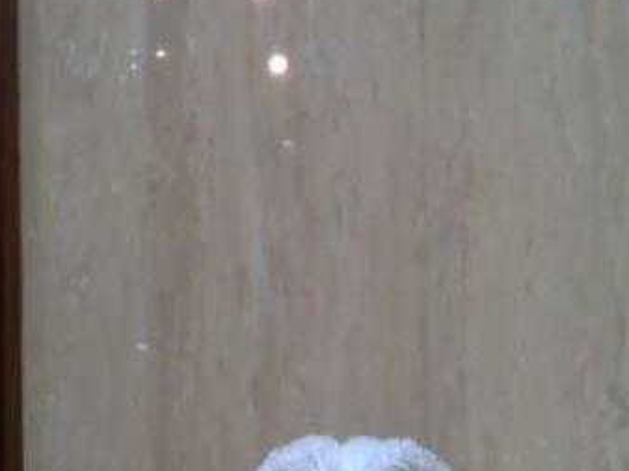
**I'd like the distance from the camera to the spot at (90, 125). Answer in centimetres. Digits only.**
36

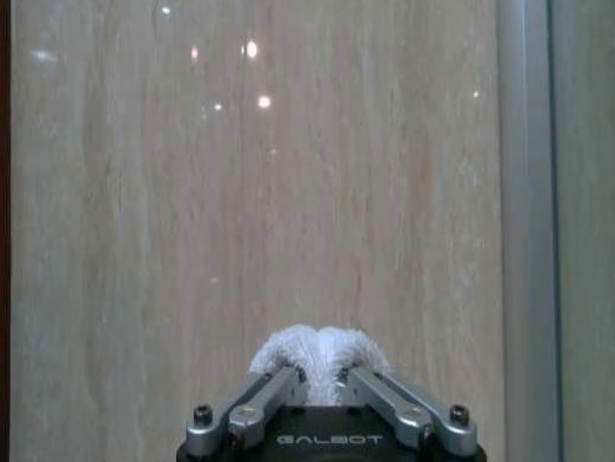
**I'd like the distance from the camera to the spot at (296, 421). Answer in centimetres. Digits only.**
14

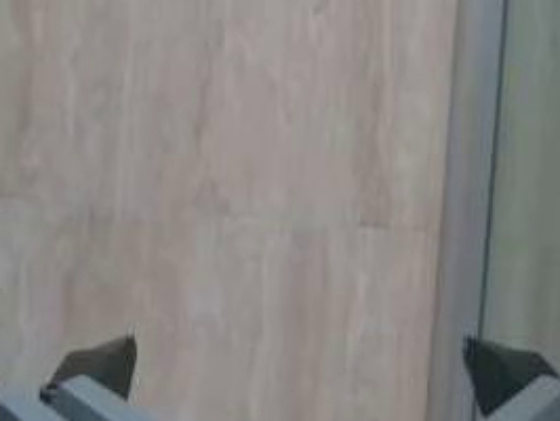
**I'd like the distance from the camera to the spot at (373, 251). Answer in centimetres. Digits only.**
67

